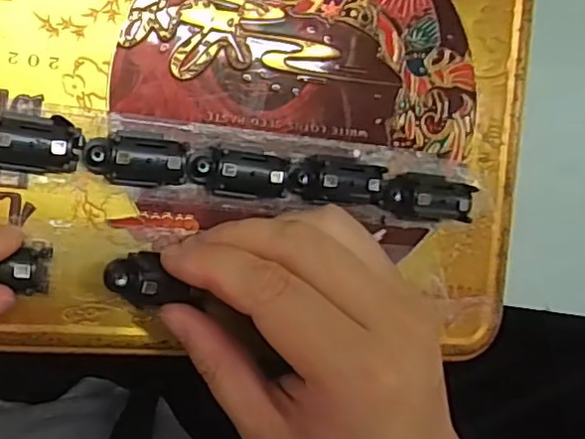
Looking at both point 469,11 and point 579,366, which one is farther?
point 579,366

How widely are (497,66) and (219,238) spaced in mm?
145

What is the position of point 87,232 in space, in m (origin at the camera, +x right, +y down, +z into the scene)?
(-0.070, 0.005, 0.205)

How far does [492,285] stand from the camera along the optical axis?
280 mm

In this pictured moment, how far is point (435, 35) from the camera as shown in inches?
9.94

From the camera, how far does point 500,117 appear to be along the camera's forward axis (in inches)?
10.74

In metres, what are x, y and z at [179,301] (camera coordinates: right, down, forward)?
(-0.038, 0.027, 0.206)

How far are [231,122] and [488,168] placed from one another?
0.369 feet

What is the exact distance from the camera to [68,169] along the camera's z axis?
0.657ft

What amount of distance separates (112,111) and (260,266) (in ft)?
0.25

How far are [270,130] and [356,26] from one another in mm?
53

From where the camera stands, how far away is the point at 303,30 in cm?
23.0

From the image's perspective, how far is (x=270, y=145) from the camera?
22.9 cm

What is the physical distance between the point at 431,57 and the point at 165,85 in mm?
108

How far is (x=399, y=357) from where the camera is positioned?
187 millimetres

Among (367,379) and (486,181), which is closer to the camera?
(367,379)

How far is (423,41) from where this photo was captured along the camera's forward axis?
0.25 meters

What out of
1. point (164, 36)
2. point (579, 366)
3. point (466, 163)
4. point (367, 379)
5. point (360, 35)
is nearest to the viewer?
point (367, 379)

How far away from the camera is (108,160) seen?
0.644 feet

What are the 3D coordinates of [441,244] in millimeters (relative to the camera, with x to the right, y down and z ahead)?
(58, 9, 268)

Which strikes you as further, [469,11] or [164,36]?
[469,11]

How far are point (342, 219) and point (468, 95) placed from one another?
0.306 feet

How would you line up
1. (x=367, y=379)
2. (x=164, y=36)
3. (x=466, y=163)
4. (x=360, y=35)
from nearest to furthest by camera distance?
(x=367, y=379) → (x=164, y=36) → (x=360, y=35) → (x=466, y=163)
